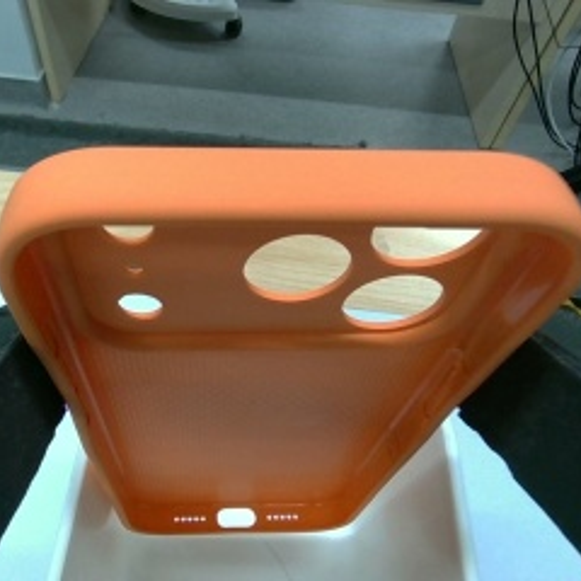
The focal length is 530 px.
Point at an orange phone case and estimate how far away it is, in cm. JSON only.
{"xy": [257, 398], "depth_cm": 9.8}
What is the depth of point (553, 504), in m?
0.075
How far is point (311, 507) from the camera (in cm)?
17.0
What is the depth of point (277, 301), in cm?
7.8
